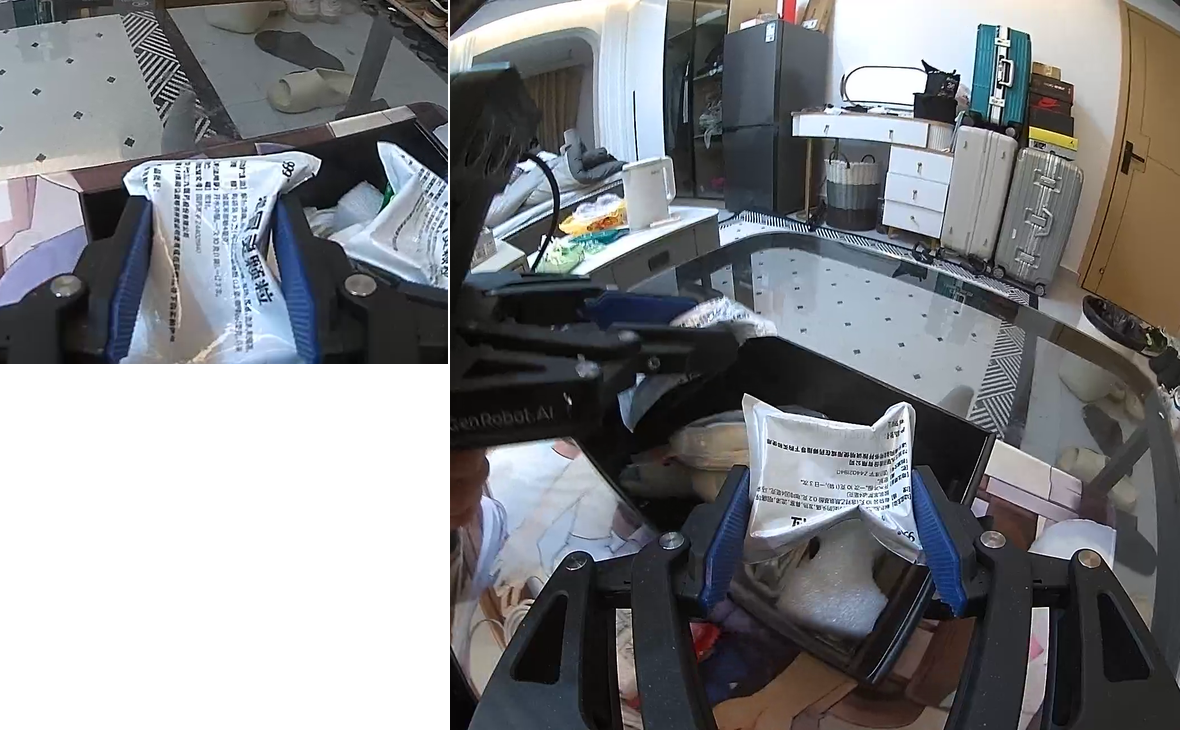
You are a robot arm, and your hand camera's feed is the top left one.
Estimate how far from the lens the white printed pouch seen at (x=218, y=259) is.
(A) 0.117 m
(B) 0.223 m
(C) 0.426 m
(A) 0.117 m
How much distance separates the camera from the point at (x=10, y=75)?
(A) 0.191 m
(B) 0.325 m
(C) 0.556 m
(B) 0.325 m
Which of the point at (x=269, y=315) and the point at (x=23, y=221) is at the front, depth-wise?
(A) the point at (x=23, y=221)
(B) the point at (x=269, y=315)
(B) the point at (x=269, y=315)
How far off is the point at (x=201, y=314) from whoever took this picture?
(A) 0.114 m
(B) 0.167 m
(A) 0.114 m
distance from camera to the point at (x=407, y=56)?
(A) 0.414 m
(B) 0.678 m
(A) 0.414 m
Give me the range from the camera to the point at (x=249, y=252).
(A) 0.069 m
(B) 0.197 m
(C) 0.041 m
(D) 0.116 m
(D) 0.116 m
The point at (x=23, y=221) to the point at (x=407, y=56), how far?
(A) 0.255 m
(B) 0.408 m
(B) 0.408 m
